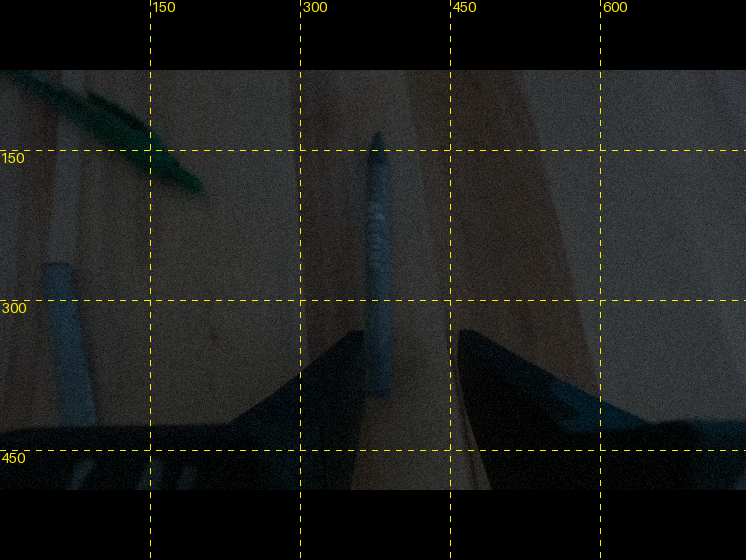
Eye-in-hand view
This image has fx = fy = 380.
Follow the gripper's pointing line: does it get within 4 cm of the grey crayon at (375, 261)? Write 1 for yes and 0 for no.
1
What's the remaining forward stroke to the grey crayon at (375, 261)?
Approx. 2.0 cm.
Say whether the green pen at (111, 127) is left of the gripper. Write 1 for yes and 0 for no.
1
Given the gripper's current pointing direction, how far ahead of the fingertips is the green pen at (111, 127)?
The green pen at (111, 127) is 4.4 cm ahead.
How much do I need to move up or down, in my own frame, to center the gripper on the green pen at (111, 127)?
About 6.0 cm up.
